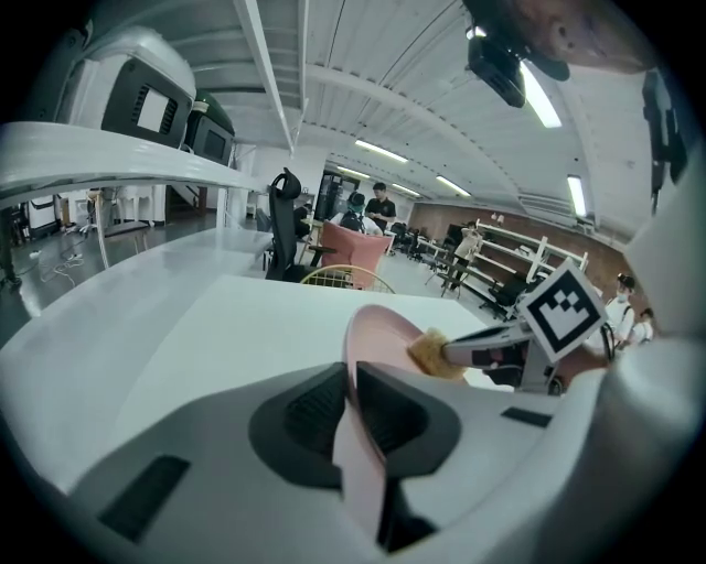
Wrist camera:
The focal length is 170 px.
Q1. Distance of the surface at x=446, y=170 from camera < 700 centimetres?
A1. Yes

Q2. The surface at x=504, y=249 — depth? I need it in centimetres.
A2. Its depth is about 345.6 centimetres.

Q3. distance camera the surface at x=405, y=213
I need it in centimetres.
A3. It's 536.3 centimetres away.

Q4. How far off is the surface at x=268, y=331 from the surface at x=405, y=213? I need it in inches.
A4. It's about 236.5 inches.

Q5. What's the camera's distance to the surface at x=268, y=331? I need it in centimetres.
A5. Looks like 25.7 centimetres.

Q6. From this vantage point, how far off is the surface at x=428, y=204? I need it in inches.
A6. About 205.8 inches.

